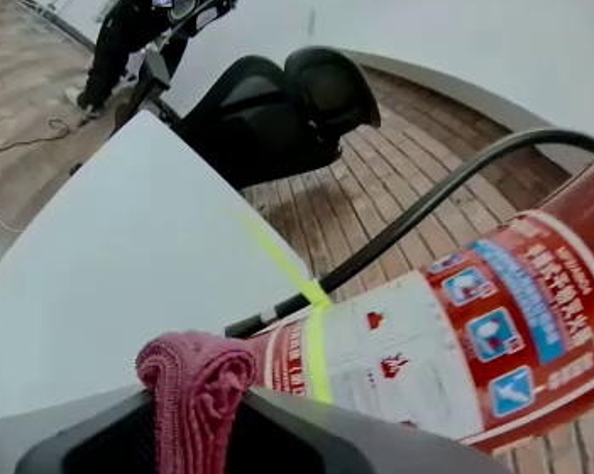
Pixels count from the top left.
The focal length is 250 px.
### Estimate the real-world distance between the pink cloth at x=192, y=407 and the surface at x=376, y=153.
Straight line: 1022 millimeters.

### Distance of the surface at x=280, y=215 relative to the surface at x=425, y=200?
Straight line: 852 millimeters.

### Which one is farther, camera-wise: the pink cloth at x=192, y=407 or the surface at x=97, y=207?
The surface at x=97, y=207 is further away.

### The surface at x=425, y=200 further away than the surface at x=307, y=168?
No

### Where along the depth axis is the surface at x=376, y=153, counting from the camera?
That's 973 millimeters.

